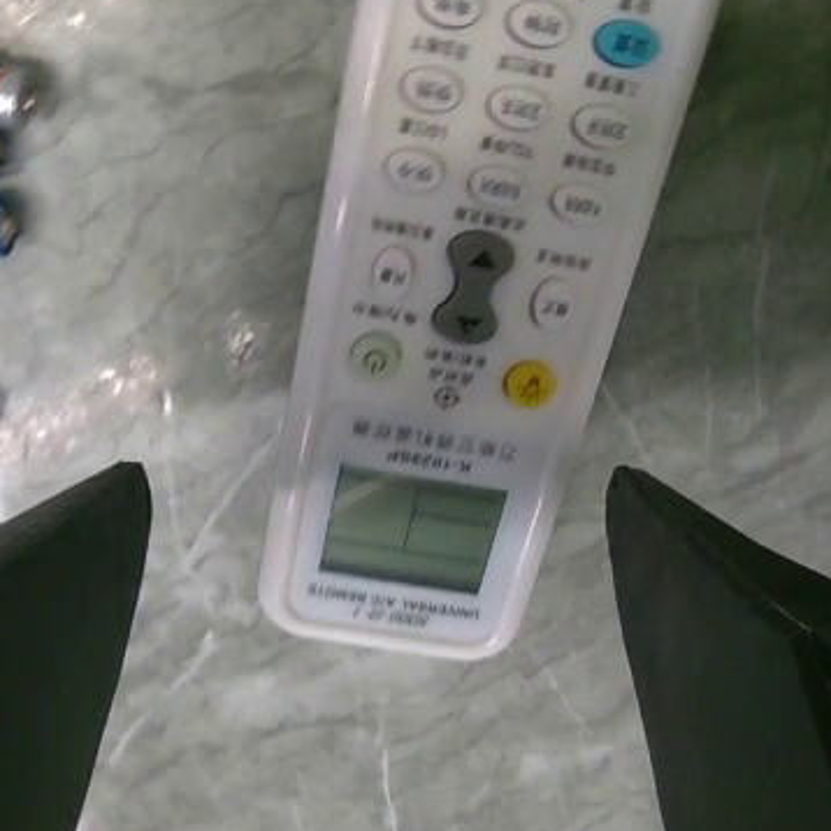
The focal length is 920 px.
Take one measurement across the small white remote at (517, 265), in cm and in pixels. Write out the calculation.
Real span ≈ 4.8 cm
Endpoints: (321, 226), (628, 287)
Apparent span = √((628 - 321)² + (287 - 226)²) = 313 px
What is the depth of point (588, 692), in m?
0.204
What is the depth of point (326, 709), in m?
0.204
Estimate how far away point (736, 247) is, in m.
0.162
